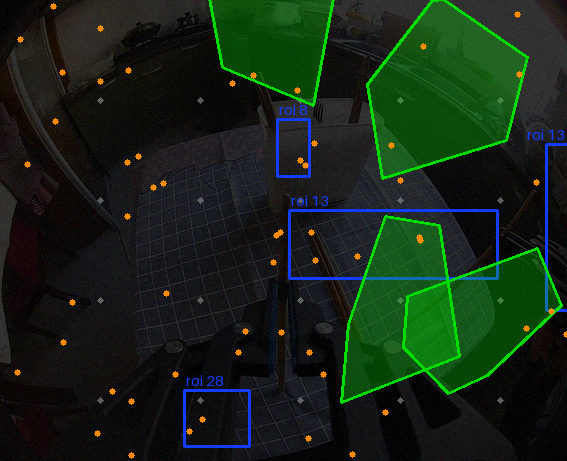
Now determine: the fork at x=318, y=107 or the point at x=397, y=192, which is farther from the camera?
the point at x=397, y=192
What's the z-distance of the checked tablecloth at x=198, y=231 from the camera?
roughly 320 mm
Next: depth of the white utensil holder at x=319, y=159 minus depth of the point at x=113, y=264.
roughly -759 mm
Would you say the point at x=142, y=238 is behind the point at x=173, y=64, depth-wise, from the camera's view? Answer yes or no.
no
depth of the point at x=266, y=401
roughly 207 mm
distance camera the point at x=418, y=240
roughly 320 mm
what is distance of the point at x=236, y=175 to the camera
roughly 374 mm
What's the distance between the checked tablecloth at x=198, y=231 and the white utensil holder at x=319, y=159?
roughly 205 mm
